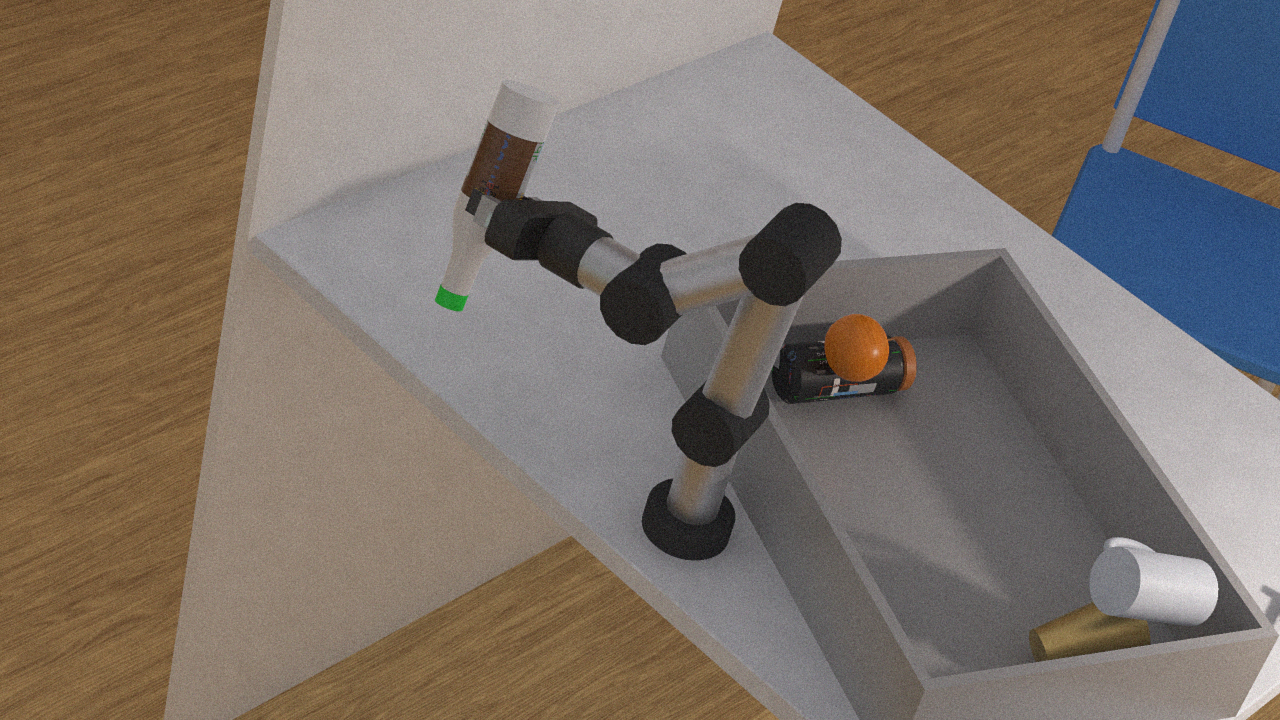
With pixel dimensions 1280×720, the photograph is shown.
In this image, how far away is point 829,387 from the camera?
9.321ft

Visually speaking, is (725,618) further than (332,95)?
No

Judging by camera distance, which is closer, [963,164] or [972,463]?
[972,463]

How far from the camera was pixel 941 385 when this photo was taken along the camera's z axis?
2.95 m

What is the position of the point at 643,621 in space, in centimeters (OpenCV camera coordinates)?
(0.5, 37.8, 380.5)

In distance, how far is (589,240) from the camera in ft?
8.21

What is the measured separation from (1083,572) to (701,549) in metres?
0.42

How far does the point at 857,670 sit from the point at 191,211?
2.07 meters

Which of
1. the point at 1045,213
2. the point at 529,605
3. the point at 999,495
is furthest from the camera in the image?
the point at 1045,213

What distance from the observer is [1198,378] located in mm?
3066

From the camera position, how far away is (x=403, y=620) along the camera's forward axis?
368.5 cm

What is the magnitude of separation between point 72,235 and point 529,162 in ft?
5.92

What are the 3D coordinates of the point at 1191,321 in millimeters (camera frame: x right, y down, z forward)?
(810, -57, 3862)

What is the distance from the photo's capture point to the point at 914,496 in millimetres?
2794

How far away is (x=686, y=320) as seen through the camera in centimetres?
281.6

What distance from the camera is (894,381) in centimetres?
287.4

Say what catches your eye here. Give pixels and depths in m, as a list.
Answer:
- bottle (496, 178): 2.555 m
- jar (820, 382): 2.833 m

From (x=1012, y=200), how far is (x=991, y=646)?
228.3cm
